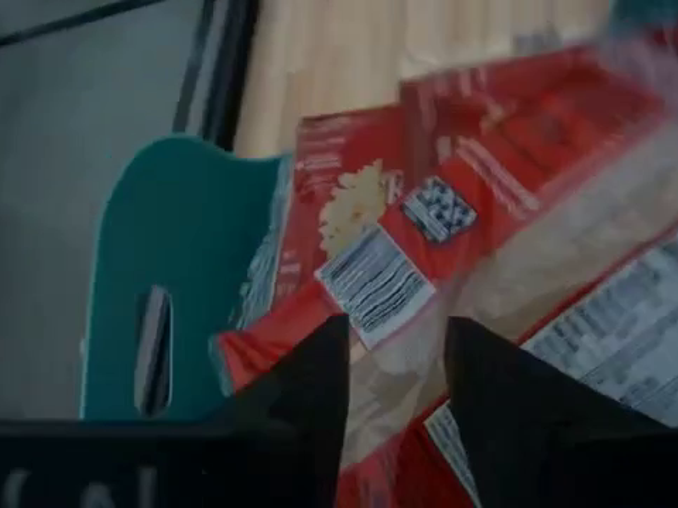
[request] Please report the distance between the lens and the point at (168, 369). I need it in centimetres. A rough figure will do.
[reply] 22 centimetres.
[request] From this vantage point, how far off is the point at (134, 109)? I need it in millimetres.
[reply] 1835 millimetres.
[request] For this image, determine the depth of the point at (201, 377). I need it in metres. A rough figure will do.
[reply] 0.23 metres.
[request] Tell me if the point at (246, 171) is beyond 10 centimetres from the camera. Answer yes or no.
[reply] Yes.
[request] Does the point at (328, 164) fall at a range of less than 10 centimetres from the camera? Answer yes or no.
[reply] No.
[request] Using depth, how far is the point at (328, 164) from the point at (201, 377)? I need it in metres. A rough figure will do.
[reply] 0.12 metres.
